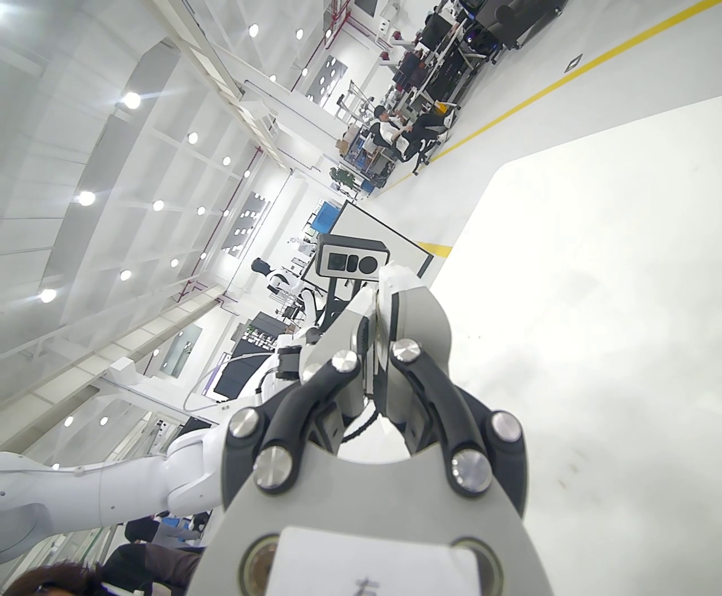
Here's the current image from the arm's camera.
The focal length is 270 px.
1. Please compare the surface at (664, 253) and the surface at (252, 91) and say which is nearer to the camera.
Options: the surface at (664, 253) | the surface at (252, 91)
the surface at (664, 253)
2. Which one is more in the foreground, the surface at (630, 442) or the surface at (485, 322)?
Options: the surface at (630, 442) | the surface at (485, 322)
the surface at (630, 442)
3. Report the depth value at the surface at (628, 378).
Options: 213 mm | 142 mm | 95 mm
213 mm
